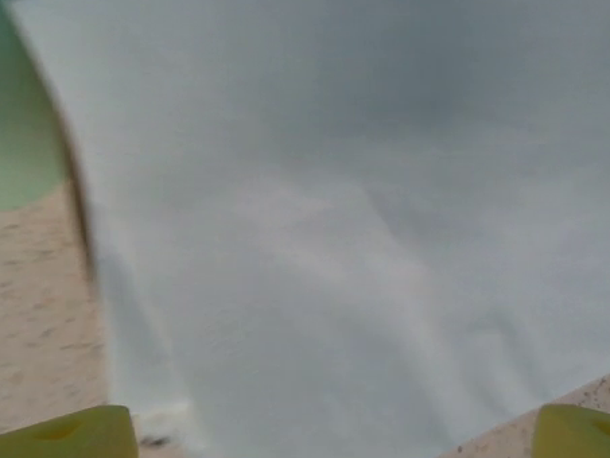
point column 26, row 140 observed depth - 0.211 metres
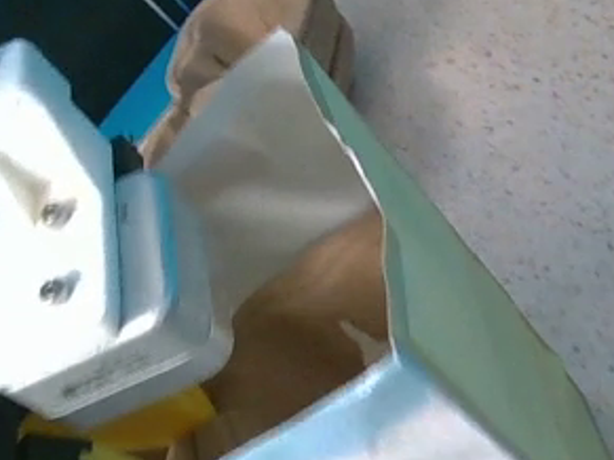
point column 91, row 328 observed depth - 0.161 metres
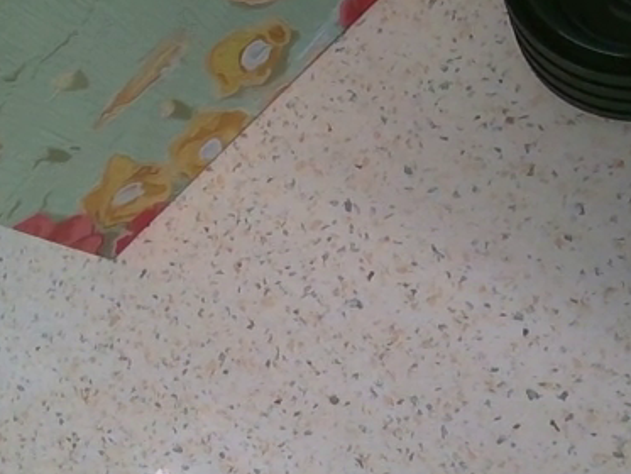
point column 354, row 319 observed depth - 0.247 metres
